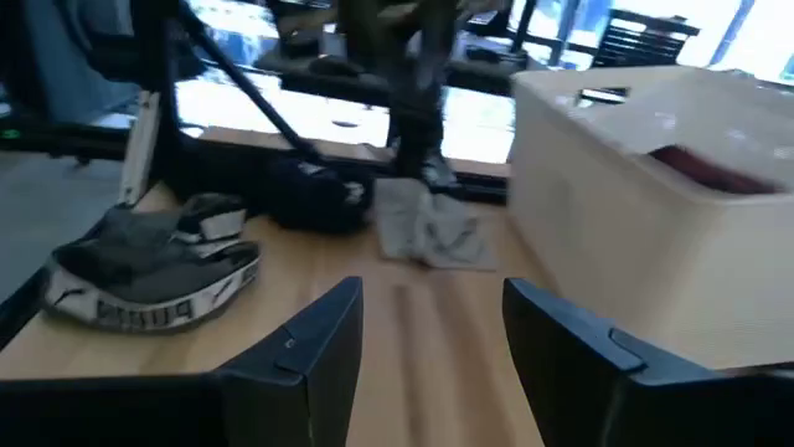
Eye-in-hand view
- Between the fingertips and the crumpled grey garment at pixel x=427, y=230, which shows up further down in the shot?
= the fingertips
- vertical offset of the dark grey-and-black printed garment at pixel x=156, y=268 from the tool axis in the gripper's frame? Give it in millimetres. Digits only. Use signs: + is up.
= -95
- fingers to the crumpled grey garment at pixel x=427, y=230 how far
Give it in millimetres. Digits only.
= 422
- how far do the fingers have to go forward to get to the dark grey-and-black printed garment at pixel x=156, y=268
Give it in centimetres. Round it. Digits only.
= 20
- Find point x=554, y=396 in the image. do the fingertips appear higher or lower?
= higher
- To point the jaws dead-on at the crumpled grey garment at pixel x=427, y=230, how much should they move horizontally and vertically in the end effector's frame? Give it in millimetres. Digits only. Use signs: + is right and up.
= [19, -137]
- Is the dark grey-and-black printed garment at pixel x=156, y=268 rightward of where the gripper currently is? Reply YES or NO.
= NO
